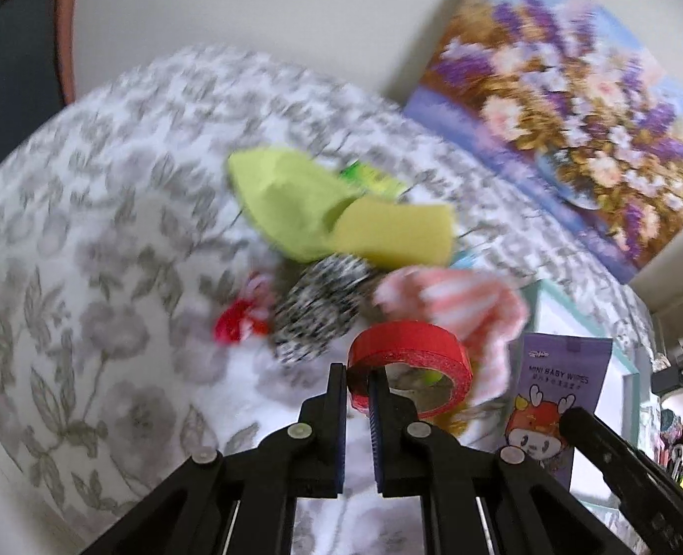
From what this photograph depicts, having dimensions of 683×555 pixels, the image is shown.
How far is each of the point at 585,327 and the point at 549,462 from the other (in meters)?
0.30

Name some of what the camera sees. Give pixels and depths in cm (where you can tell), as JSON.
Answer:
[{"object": "yellow sponge", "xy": [396, 241], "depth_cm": 23.3}, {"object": "pink-and-white striped fuzzy cloth", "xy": [453, 296], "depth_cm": 17.9}, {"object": "red tape roll", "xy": [410, 361], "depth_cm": 11.1}, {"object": "leopard-print scrunchie", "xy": [320, 310], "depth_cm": 21.5}, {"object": "floral tablecloth", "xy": [82, 276]}, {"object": "lime cloth", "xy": [285, 206], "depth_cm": 27.1}]

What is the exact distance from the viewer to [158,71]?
0.39 m

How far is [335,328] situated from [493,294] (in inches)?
4.88

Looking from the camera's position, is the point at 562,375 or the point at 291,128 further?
the point at 291,128

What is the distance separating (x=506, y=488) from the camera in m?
0.05

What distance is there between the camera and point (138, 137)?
294 mm

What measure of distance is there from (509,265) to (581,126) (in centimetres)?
29.5

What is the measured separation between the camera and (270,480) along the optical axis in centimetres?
5.8

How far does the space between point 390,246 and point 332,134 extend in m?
0.23

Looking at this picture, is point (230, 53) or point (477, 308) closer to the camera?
point (477, 308)

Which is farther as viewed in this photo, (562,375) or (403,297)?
(403,297)

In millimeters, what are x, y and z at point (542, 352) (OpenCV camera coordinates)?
(119, 43, 148)

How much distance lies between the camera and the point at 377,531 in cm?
16.6

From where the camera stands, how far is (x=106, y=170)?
0.844 ft

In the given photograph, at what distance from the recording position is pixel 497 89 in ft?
1.22

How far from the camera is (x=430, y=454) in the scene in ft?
0.22

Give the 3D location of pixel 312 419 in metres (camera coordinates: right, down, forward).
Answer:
(-0.009, 0.044, 0.087)
